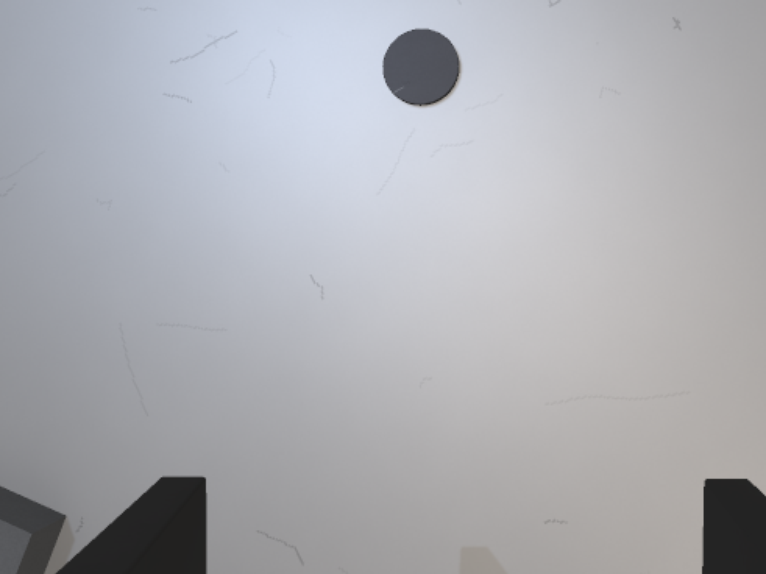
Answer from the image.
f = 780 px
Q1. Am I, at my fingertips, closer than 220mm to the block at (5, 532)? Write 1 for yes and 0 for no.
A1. 1

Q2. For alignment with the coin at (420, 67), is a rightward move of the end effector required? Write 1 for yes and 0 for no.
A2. 0

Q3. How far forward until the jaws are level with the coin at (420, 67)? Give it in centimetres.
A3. 11cm

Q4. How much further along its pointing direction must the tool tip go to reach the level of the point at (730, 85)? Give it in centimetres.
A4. 10cm

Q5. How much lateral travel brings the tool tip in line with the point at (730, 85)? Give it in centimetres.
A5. Right 8cm

